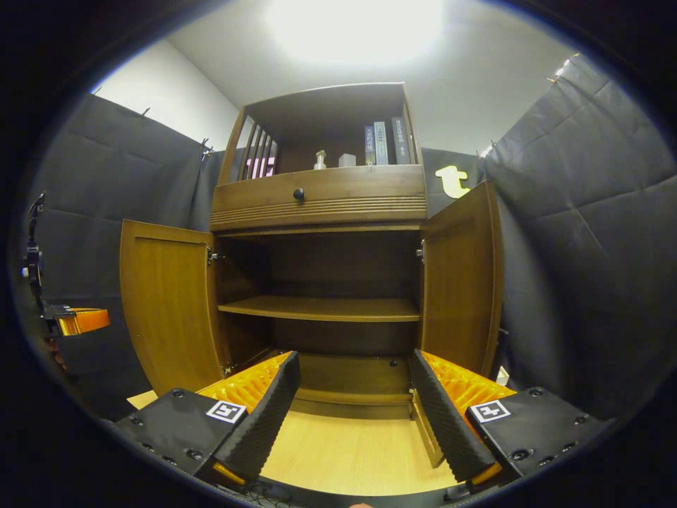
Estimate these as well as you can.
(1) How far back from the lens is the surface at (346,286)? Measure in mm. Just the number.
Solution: 866
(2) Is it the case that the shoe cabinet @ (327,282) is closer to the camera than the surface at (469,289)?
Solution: Nope.
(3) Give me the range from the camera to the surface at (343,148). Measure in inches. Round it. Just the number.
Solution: 35
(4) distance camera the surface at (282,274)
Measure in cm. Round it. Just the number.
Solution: 89
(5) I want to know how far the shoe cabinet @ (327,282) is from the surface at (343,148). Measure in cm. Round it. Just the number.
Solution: 66
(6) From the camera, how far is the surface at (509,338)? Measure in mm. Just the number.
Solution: 804
